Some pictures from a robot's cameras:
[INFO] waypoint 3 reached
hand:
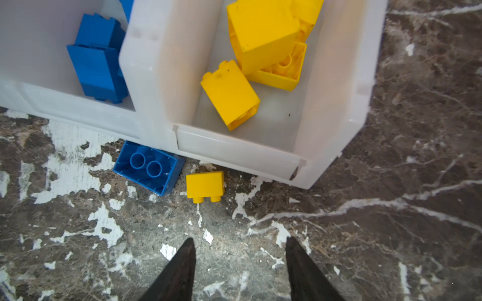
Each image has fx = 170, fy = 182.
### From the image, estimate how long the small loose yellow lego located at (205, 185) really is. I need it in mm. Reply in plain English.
Tip to tip, the small loose yellow lego located at (205, 185) measures about 33 mm.

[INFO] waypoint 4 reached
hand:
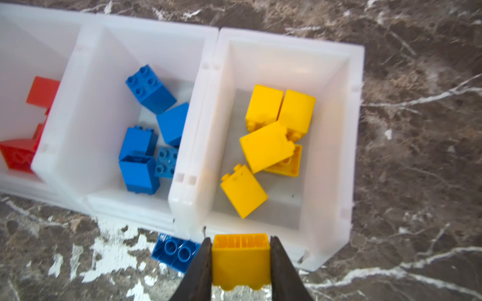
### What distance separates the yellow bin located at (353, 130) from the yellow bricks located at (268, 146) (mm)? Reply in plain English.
The yellow bricks located at (268, 146) lie at a distance from the yellow bin located at (353, 130) of about 64 mm.

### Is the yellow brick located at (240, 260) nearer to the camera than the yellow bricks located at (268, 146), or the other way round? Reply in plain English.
Comparing the yellow bricks located at (268, 146) and the yellow brick located at (240, 260), the smaller distance from the camera belongs to the yellow brick.

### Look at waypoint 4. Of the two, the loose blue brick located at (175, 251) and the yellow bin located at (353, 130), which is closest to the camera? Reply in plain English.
Of the yellow bin located at (353, 130) and the loose blue brick located at (175, 251), the one nearer the lens is the yellow bin.

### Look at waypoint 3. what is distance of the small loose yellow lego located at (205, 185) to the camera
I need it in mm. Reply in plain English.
The camera depth at the small loose yellow lego located at (205, 185) is 148 mm.

